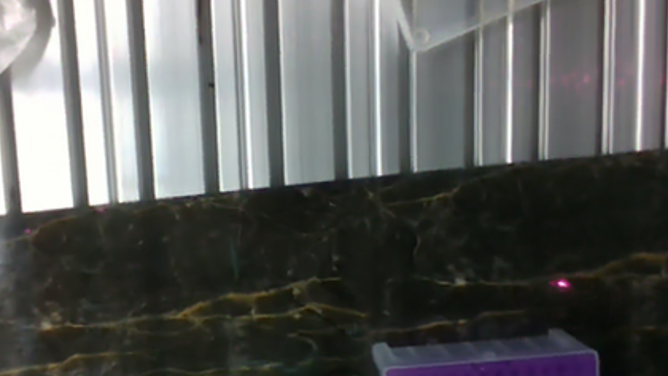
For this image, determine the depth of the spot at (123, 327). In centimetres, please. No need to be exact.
Somewhere near 42 cm.

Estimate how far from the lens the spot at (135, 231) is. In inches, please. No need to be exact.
The depth is 16 in.

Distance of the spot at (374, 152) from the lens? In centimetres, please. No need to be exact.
The camera is 43 cm from the spot at (374, 152).

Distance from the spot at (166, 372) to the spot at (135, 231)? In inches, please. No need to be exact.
Approximately 3 in.

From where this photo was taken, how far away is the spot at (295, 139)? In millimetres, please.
425 mm, roughly.

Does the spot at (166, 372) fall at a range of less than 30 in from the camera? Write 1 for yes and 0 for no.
1

